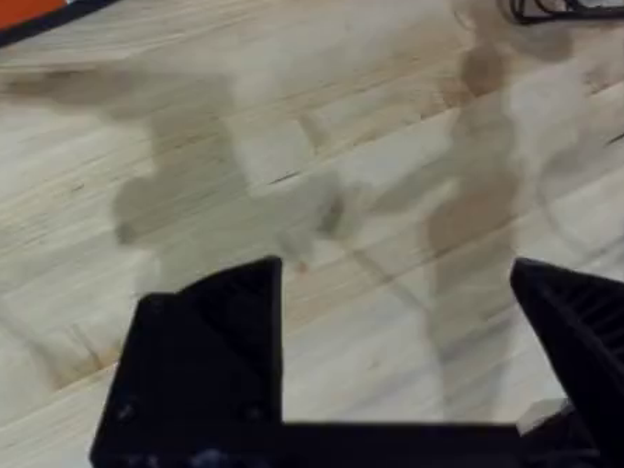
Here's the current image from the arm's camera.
Distance (point <383, 397>, point <20, 397>) (millimetres)	338
camera-to-point <383, 397> distance (millimetres)	527
point <304, 16> ↔ point <589, 131> distance (millimetres)	348
Euclidean point <369, 95>–point <274, 217> (millimetres)	147
depth reading for point <274, 217> (millimetres)	464
point <90, 119> depth value (millimetres)	400
excess range of point <589, 131> relative to point <369, 95> (millimetres)	101
